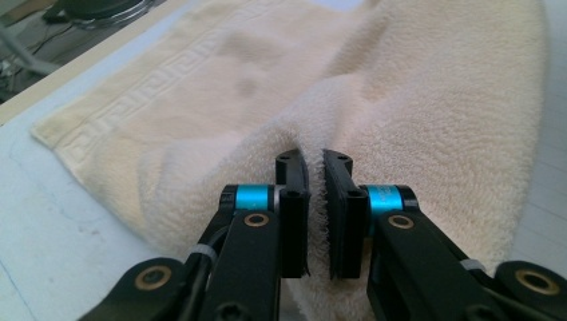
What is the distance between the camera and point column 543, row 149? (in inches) 8.9 inches
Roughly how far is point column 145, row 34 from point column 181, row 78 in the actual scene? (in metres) 0.130 metres
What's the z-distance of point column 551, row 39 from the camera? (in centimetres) 28.9 centimetres
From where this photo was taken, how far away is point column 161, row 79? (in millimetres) 329 millimetres
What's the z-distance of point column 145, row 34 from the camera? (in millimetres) 396 millimetres
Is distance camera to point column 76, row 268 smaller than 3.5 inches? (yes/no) No
